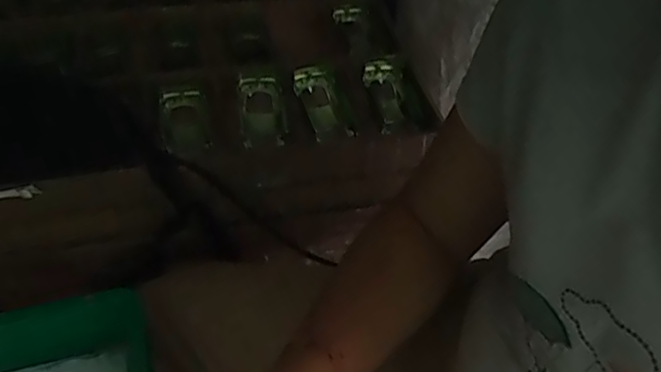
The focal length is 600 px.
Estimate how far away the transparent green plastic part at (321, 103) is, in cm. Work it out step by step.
Edge pixels: (306, 66), (340, 137)
Physical size ≈ 9.3 cm
Size in the image = √((340 - 306)² + (137 - 66)²) = 79 px
Depth = focal length × physical size / size in the image = 600 × 9.3 / 79 = 70.6 cm
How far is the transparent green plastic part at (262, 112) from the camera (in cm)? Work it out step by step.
Edge pixels: (259, 76), (264, 146)
Physical size ≈ 8.0 cm
Size in the image = √((264 - 259)² + (146 - 76)²) = 70 px
Depth = focal length × physical size / size in the image = 600 × 8.0 / 70 = 68.6 cm
